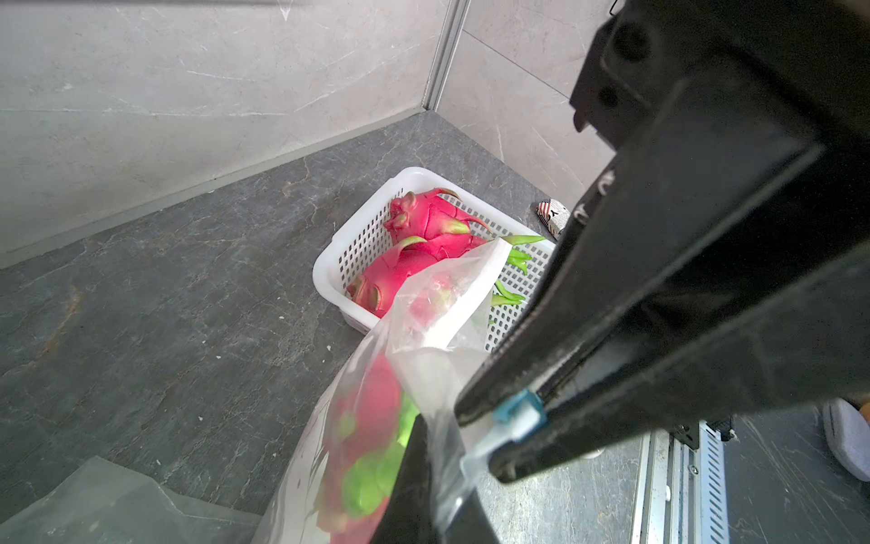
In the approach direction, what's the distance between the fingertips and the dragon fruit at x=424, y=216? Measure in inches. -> To be level with the dragon fruit at x=424, y=216, the gripper must still advance 12.3 inches.
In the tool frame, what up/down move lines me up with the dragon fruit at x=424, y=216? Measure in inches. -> For the arm to point straight at the dragon fruit at x=424, y=216, its up/down shift in the tool frame is 1.7 inches down.
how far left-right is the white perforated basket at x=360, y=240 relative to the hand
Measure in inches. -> With respect to the gripper tips, the lateral displacement of the white perforated basket is 3.5 inches to the left.
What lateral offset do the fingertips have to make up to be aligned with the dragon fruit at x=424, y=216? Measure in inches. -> I need to move sideways to line up with the dragon fruit at x=424, y=216, and the move is 0.5 inches to the left.
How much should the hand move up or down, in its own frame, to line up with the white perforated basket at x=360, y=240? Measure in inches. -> The up/down offset of the white perforated basket at x=360, y=240 from the tool axis, in the end effector's frame, is 2.3 inches down.
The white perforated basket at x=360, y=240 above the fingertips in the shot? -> Yes.
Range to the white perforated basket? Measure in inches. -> The white perforated basket sits 14.6 inches from the camera.
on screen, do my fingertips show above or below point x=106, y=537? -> The fingertips appear above point x=106, y=537 in the shot.
